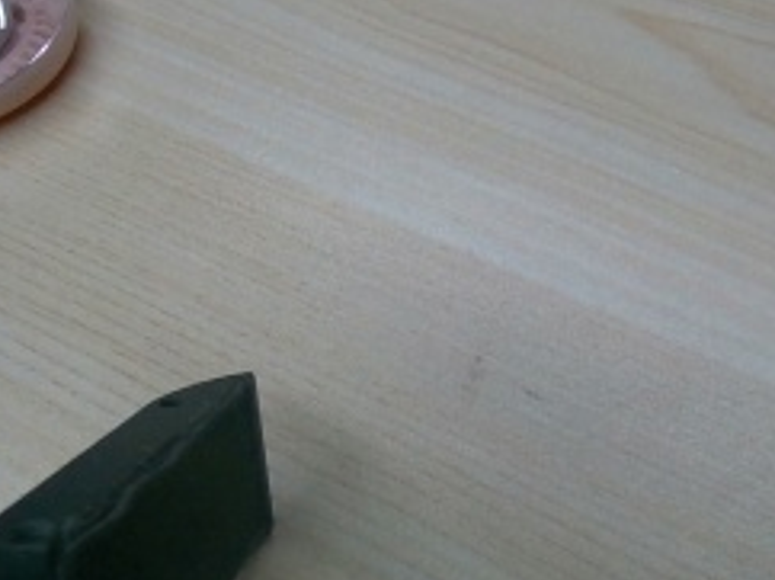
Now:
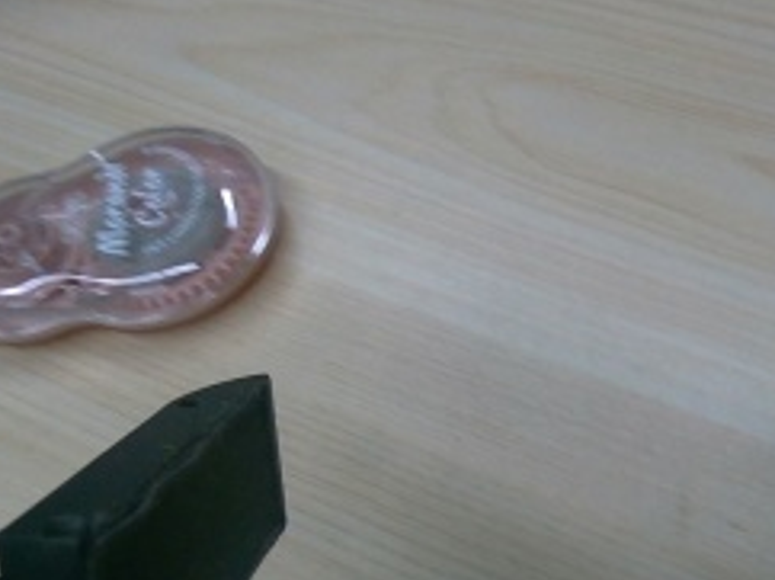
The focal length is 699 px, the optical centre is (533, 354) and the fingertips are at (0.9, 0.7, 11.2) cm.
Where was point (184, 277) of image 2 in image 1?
out of view
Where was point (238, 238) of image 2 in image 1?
[20, 54]
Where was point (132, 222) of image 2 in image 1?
out of view
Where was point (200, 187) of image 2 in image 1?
out of view
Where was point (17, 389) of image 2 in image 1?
out of view
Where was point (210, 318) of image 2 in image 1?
out of view
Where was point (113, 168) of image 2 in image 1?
out of view
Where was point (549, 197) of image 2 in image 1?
[396, 39]
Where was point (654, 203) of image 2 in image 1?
[515, 52]
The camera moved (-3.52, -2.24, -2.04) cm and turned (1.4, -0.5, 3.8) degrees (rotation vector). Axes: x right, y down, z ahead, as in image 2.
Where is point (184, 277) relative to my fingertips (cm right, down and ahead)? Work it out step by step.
In image 1: out of view, so can't triangulate
Depth by eye: about 14.7 cm
Right of the camera = (x - centre x) * depth / focal length = (184 - 533) * 14.7 / 699 = -7.3 cm
Down from the camera = (y - centre y) * depth / focal length = (277 - 354) * 14.7 / 699 = -1.6 cm
Offset = (right, down, depth) - fingertips = (-7.3, -1.6, 14.7) - (0.9, 0.7, 11.2) = (-8.2, -2.3, 3.5) cm
Between the fingers? no
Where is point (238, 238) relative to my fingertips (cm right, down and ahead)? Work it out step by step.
In image 1: (20, 54)
Lens distortion: small
With the camera's turn undone = (20, 54) rotated by (-1.4, 0.5, -3.8) degrees = (16, 110)
Shift in x = 16 - 238 = -222 px
Pixels from centre = 16 - 533 = -517 px
Depth = (focal length * move right - pixels from centre * move ahead) / shift = (699 * (-3.52) - (-517) * (-2.04)) / (-222) = (-2460.48 - 1054.68) / (-222) = -3515.16 / (-222) = 15.8 cm
Right of the camera = (x - centre x) * depth / focal length = (238 - 533) * 15.8 / 699 = -6.7 cm
Down from the camera = (y - centre y) * depth / focal length = (238 - 354) * 15.8 / 699 = -2.6 cm
Offset = (right, down, depth) - fingertips = (-6.7, -2.6, 15.8) - (0.9, 0.7, 11.2) = (-7.6, -3.3, 4.6) cm
Between the fingers? no
